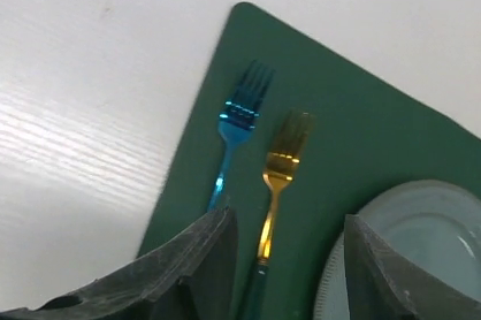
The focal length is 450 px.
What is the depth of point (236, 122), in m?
0.311
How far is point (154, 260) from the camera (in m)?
0.098
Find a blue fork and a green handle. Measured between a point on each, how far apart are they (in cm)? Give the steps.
Blue fork: pixel (238, 115), depth ≈ 31.3 cm
Green handle: pixel (249, 315), depth ≈ 30.9 cm
Difference across the image ≈ 13.8 cm
Depth difference = 31.3 − 30.9 = 0.4 cm
Distance = √(difference across the image² + depth difference²) = √(13.8² + 0.4²) = 13.8 cm
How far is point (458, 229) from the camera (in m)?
0.401
